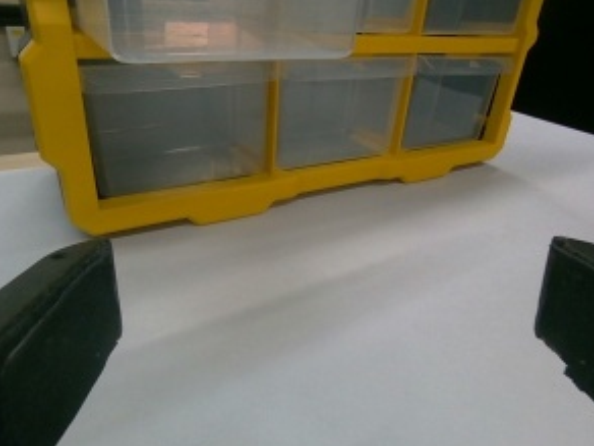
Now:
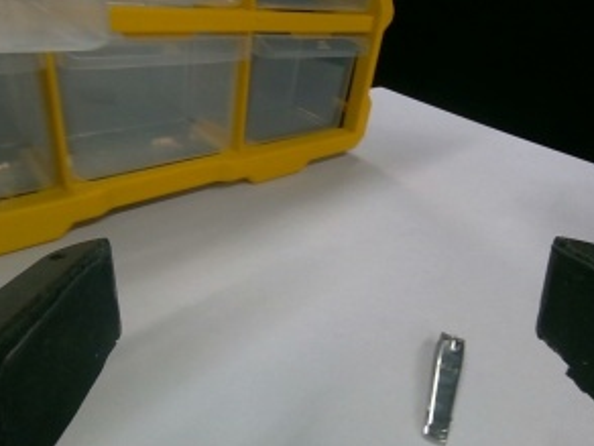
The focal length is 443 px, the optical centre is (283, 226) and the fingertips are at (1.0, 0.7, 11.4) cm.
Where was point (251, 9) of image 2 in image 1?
[417, 35]
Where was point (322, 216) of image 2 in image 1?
[470, 211]
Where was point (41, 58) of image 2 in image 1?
[273, 72]
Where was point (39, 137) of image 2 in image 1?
[251, 136]
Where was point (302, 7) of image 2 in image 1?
[457, 32]
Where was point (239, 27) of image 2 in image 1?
[407, 49]
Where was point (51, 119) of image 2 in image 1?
[268, 119]
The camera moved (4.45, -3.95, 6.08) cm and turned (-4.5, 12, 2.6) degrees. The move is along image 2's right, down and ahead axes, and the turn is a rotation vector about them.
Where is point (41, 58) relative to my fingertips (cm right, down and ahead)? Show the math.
In image 1: (273, 72)
Lens distortion: small
Without the rotation = (273, 72) rotated by (4.5, -12, -2.6) degrees = (168, 29)
Disparity in x = 168 - 41 = 127 px
Pixels from centre = 168 - 283 = -115 px
Depth = (focal length × move right - pixels from centre × move ahead) / disparity = (443 × 4.45 - (-115) × 6.08) / 127 = (1971.35 - (-699.2)) / 127 = 2670.55 / 127 = 21.0 cm
Right of the camera ≈ -11.6 cm
Down from the camera ≈ -8.1 cm
Offset = (right, down, depth) - fingertips = (-11.6, -8.1, 21.0) - (1.0, 0.7, 11.4) = (-12.6, -8.8, 9.6) cm
If I closed now, would that point be between the fingertips? no
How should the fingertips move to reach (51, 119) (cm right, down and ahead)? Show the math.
In image 1: (268, 119)
Lens distortion: small
Without the rotation = (268, 119) rotated by (4.5, -12, -2.6) degrees = (166, 80)
Disparity in x = 166 - 51 = 115 px
Pixels from centre = 166 - 283 = -117 px
Depth = (focal length × move right - pixels from centre × move ahead) / disparity = (443 × 4.45 - (-117) × 6.08) / 115 = (1971.35 - (-711.36)) / 115 = 2682.71 / 115 = 23.3 cm
Right of the camera = (x - centre x) × depth / focal length = (51 - 283) × 23.3 / 443 = -12.2 cm
Down from the camera = (y - centre y) × depth / focal length = (119 - 226) × 23.3 / 443 = -5.6 cm
Offset = (right, down, depth) - fingertips = (-12.2, -5.6, 23.3) - (1.0, 0.7, 11.4) = (-13.2, -6.3, 11.9) cm
If I closed now, would that point be between the fingertips? no
